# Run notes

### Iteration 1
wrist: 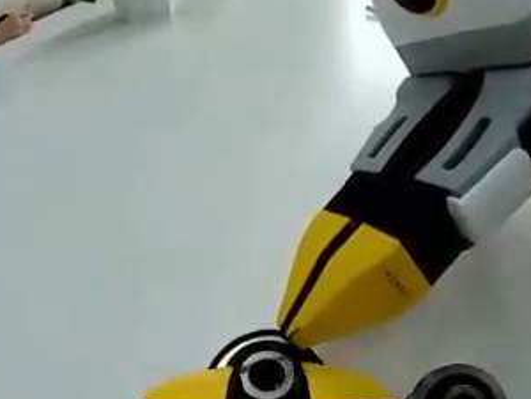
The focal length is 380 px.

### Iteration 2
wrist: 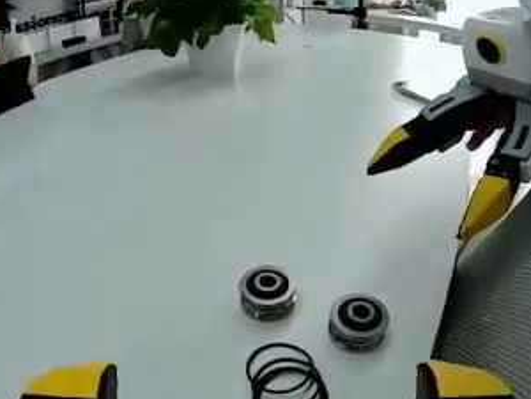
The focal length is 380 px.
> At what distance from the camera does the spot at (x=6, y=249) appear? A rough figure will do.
roughly 33 centimeters
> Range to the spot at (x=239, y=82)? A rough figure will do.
roughly 81 centimeters
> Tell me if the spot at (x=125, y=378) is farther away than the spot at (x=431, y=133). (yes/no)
no
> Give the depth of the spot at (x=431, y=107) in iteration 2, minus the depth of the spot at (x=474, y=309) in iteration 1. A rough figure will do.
14 centimeters
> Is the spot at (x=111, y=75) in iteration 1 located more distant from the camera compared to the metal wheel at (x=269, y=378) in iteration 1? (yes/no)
yes
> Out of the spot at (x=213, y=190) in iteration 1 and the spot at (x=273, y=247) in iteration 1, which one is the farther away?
the spot at (x=213, y=190) in iteration 1
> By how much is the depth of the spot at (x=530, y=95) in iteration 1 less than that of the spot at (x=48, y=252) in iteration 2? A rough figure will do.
23 centimeters
